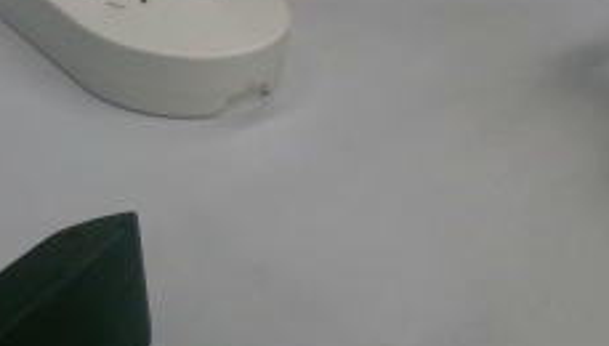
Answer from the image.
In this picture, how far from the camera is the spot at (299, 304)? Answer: 18.9 centimeters.
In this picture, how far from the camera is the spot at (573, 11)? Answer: 44.0 centimeters.
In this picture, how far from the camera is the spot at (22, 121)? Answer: 23.2 centimeters.
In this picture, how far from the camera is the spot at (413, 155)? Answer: 26.2 centimeters.
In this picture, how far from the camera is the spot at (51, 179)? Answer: 21.2 centimeters.
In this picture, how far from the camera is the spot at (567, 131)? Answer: 30.4 centimeters.
